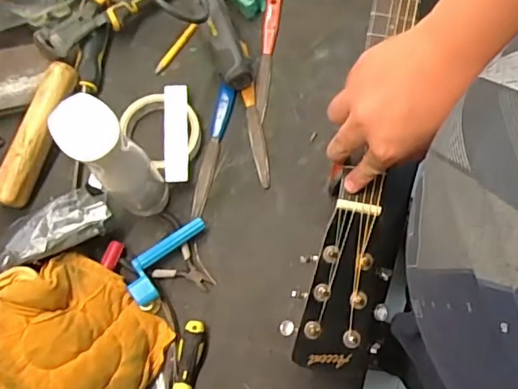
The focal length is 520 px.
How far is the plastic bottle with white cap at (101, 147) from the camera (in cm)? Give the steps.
Edges: (59, 104), (164, 209)
Actual span: about 14.7 cm
Span in pixels = sqrt((164 - 59)^2 + (209 - 104)^2) = 148 px
Depth = focal length * actual span / span in pixels = 520 * 14.7 / 148 = 51.6 cm
